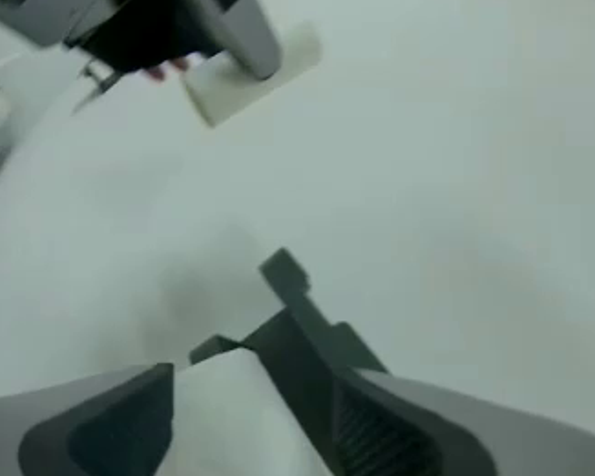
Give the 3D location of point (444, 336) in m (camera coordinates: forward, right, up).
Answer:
(0.199, 0.113, -0.074)

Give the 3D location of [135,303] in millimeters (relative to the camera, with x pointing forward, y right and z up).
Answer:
(290, -191, -81)

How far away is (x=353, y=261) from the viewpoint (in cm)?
24.7

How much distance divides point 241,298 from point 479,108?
34.2 cm

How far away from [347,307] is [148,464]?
182mm

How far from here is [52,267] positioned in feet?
1.180

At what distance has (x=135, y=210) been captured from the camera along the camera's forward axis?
36.9cm

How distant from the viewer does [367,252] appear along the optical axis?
24.7 cm

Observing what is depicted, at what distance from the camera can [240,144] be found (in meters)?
0.370

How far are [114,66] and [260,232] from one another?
204 mm

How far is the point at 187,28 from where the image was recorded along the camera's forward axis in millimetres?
138

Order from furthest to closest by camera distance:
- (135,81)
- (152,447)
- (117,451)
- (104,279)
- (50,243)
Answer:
(135,81), (50,243), (104,279), (152,447), (117,451)

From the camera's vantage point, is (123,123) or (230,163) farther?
(123,123)

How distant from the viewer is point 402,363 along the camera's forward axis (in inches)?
7.81

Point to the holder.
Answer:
(289, 289)

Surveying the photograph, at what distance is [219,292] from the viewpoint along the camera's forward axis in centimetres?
27.2

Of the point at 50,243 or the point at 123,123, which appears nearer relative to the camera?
the point at 50,243

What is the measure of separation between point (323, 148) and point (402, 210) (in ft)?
0.401
